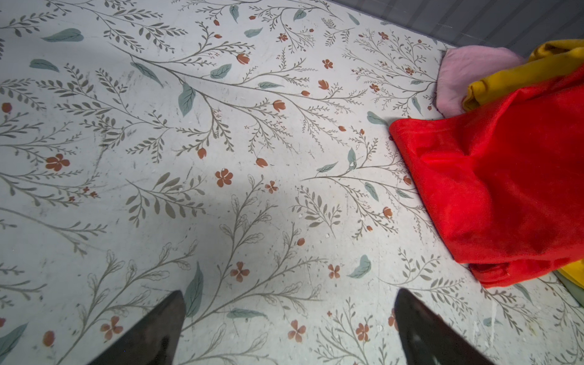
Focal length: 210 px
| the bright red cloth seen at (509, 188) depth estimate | 22.2 cm |
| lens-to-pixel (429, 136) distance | 27.5 cm |
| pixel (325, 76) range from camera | 28.4 cm |
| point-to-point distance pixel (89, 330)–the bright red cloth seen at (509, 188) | 37.7 cm |
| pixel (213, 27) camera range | 26.3 cm |
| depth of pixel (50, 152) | 16.6 cm |
